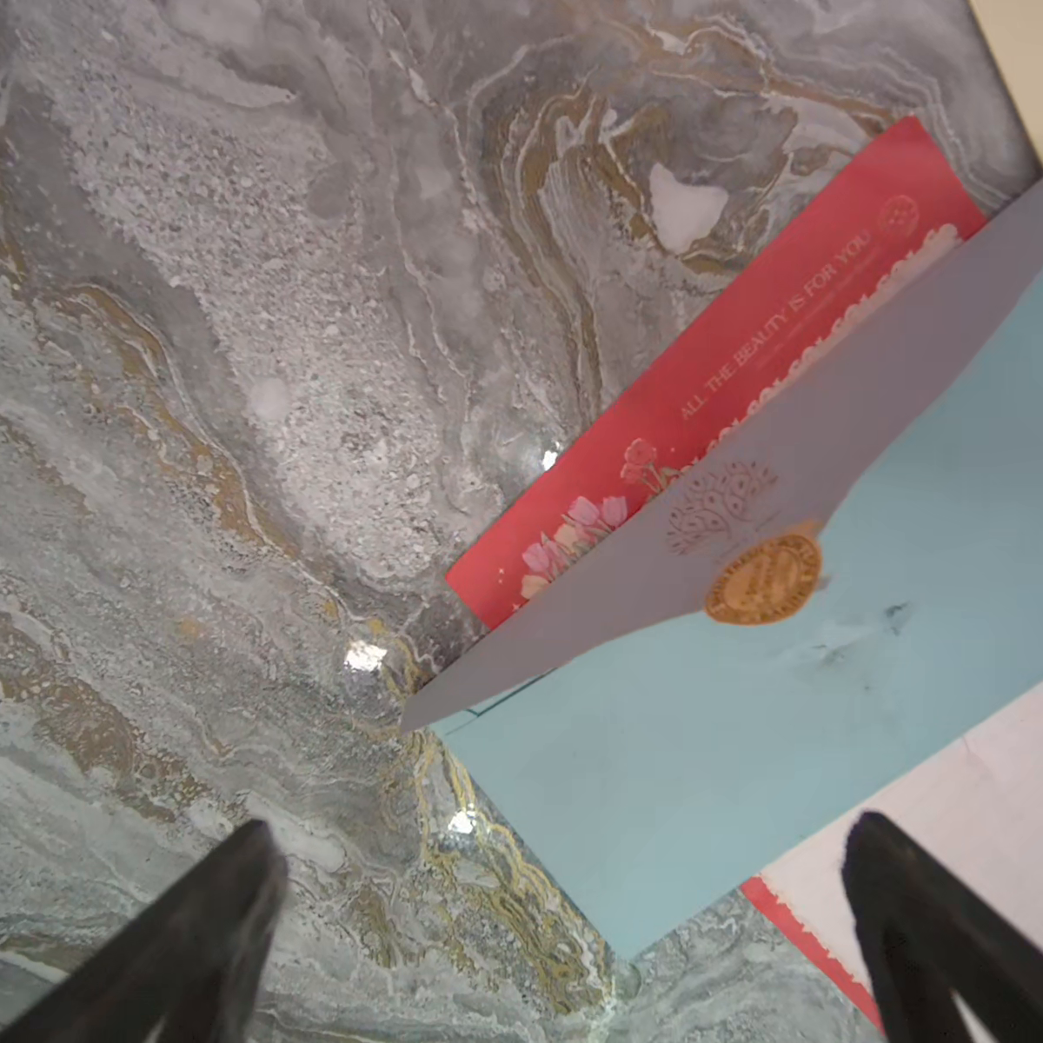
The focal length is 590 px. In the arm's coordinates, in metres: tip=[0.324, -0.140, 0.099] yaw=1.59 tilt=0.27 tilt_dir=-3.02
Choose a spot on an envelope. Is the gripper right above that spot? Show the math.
Envelope: pixel (866, 650)
Where the gripper would land: (573, 629)
Error right in the picture ≈ 0.089 m
Error up in the picture ≈ -0.006 m
Picture right, in the arm's axes = (cos(yaw), sin(yaw)) = (cos(1.59), sin(1.59)) = (-0.019, 1.000)
Picture up, in the arm's axes = (-sin(yaw), cos(yaw)) = (-1.000, -0.019)
Move = error right × picture right + error up × picture up = 0.089 × (-0.019, 1.000) + (-0.006) × (-1.000, -0.019) = (0.004, 0.089) m
New position = tip + move = (0.324, -0.140) + (0.004, 0.089) = (0.328, -0.051) m
Distance to move = √(0.004² + 0.089²) = 0.089 m
Lined up (within 0.02 m)? 0.089 ≥ 0.02, so no
